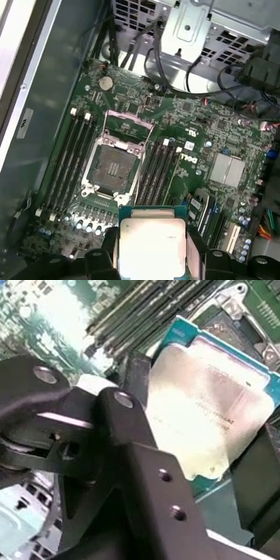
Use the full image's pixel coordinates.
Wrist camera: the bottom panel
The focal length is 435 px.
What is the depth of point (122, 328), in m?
0.321
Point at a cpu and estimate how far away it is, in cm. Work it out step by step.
Location: (212, 408)
Edges: (147, 375), (253, 438)
Span in the image = sqrt((253 - 147)^2 + (438 - 375)^2) = 123 px
Physical span: about 4.3 cm
Depth = focal length * physical span / span in the image = 435 * 4.3 / 123 = 15.2 cm
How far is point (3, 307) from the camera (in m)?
0.321
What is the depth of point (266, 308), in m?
0.312
